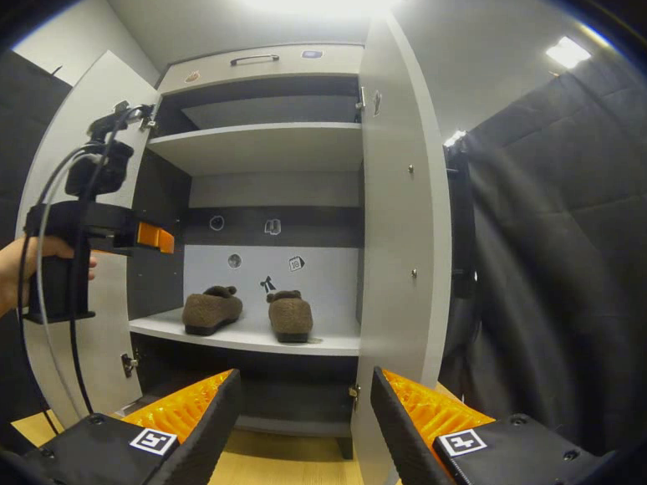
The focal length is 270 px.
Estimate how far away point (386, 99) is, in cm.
27.0
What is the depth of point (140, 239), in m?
0.26
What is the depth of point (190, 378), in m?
0.58
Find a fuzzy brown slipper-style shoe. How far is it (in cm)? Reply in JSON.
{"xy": [291, 309], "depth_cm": 45.5}
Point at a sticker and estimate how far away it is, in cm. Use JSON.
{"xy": [153, 441], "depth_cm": 5.9}
